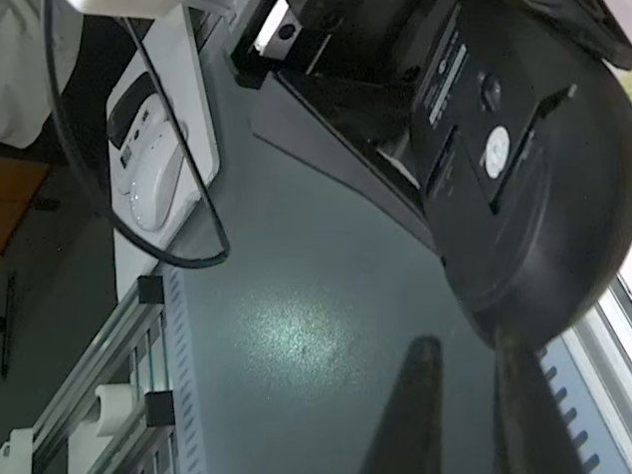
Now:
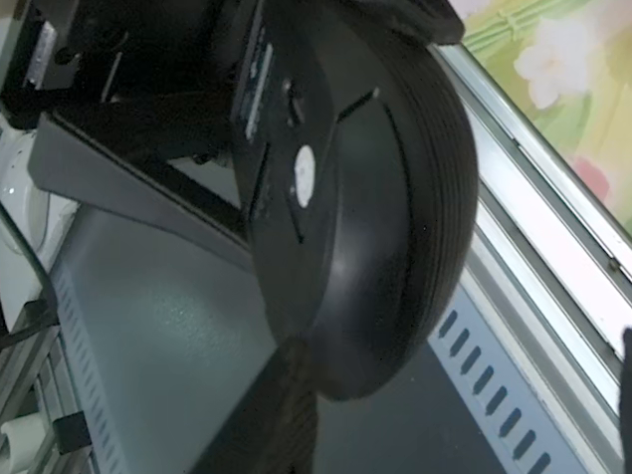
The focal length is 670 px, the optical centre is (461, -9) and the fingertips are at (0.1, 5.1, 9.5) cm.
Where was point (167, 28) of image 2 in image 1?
[366, 25]
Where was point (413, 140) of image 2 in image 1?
[600, 139]
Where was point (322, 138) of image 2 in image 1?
[521, 120]
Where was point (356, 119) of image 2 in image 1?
[557, 108]
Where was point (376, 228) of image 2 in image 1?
[574, 201]
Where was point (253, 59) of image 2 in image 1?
[443, 57]
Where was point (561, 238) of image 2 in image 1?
out of view
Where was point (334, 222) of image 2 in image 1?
[537, 187]
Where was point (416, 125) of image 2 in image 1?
[602, 127]
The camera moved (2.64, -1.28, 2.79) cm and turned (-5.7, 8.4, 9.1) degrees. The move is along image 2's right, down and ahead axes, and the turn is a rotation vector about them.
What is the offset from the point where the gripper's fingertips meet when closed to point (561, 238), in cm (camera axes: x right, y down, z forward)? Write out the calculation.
Same point in image 1: out of view, so can't triangulate
Depth: about 33.5 cm
Right of the camera: about 5.0 cm
Down from the camera: about 11.5 cm
Offset = (right, down, depth) - fingertips = (5.0, 11.5, 33.5) - (0.1, 5.1, 9.5) = (4.9, 6.4, 24.0) cm
Between the fingers? no
